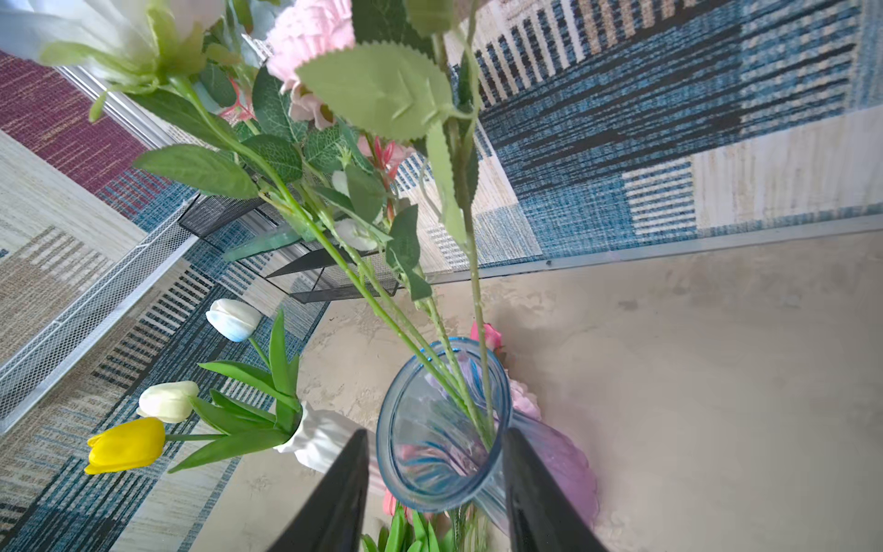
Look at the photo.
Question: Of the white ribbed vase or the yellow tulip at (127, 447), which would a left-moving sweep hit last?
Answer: The yellow tulip

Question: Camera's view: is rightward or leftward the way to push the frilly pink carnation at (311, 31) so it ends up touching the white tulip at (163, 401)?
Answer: Leftward

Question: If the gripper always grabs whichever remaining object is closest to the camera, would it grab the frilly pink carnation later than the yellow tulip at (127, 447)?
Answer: No

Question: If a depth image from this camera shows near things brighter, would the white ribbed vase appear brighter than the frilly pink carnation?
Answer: No

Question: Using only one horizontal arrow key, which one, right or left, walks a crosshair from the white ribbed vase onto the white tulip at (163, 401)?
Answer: Left

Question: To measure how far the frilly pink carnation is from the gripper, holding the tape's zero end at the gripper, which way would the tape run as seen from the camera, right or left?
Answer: Left

